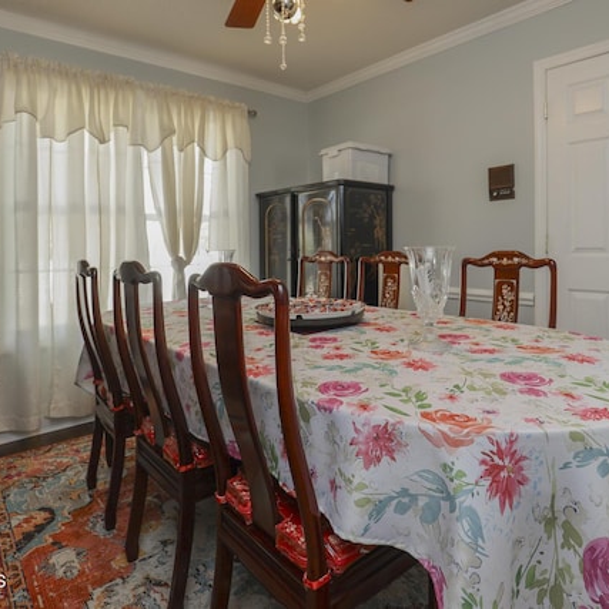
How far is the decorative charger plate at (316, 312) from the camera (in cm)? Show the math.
Edge pixels: (255, 313), (364, 313)
Actual size ≈ 40.0 cm
Apparent size = 364 - 255 = 109 px
Focal length ≈ 480 px
Depth = focal length × actual size / apparent size = 480 × 40.0 / 109 = 176.1 cm
